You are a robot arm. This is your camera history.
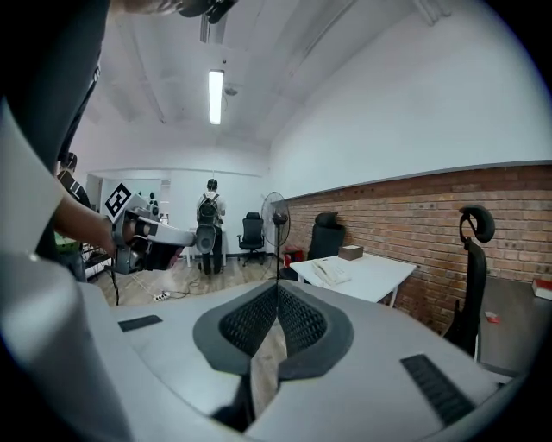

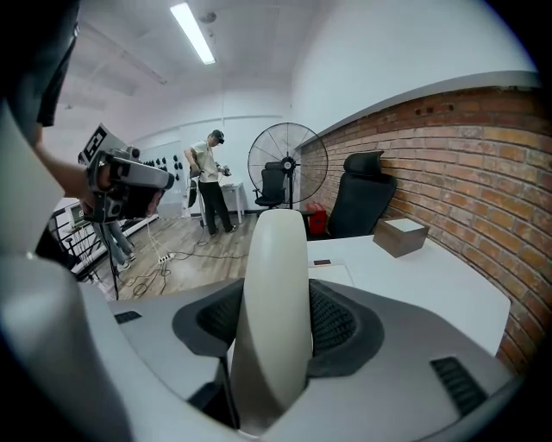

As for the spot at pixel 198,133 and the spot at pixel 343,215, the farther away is the spot at pixel 198,133.
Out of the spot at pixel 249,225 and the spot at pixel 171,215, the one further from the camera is the spot at pixel 171,215.
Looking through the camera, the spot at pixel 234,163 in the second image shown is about 2.61 m away.
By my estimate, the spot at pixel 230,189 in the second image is 2.32 m from the camera.
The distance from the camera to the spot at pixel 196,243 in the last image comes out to 1.87 m.
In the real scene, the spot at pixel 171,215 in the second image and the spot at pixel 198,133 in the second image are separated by 2.21 m, point to point.
